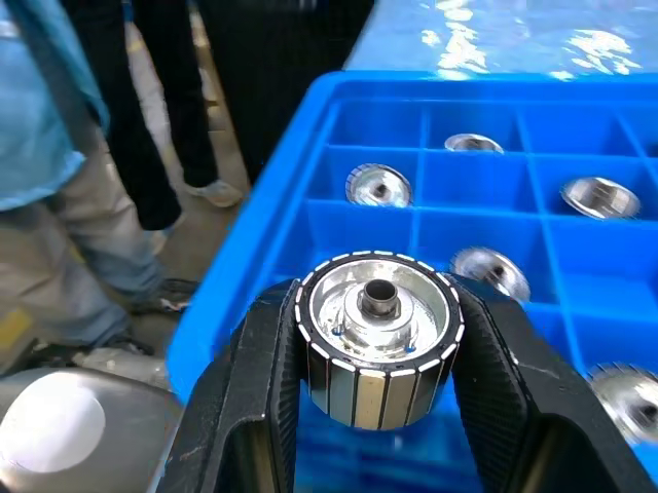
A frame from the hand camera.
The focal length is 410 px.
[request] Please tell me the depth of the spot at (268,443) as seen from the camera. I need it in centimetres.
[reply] 6.0
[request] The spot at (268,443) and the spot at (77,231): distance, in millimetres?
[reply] 983
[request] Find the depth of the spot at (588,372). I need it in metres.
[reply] 0.145
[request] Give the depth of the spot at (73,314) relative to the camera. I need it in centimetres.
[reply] 86.4
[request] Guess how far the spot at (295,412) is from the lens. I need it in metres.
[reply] 0.075
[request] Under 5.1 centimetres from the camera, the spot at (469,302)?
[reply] Nope
